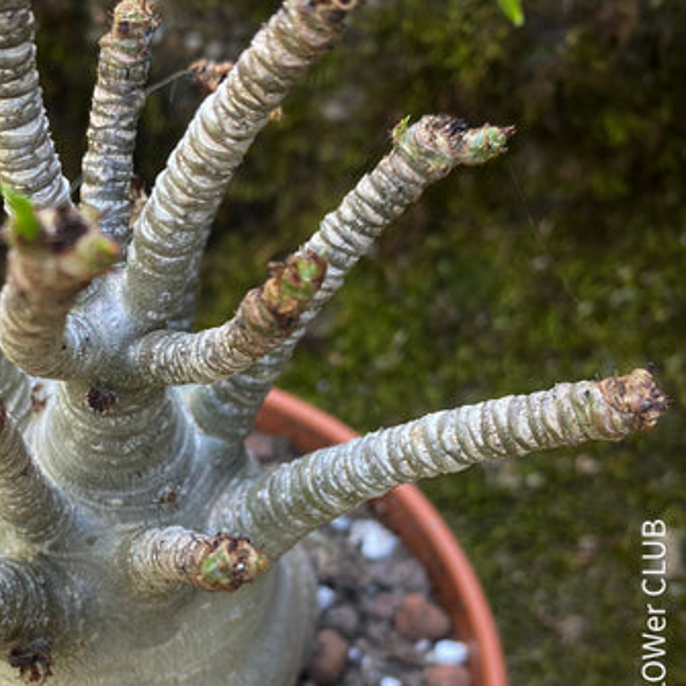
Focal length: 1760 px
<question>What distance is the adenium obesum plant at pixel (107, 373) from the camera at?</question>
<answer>About 249mm</answer>
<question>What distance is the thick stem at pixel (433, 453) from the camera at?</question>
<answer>About 242mm</answer>
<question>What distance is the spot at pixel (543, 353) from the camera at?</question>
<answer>About 406mm</answer>
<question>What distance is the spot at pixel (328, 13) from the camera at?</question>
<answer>About 211mm</answer>
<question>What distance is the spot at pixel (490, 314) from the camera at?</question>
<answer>About 411mm</answer>
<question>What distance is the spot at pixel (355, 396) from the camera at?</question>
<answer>About 407mm</answer>
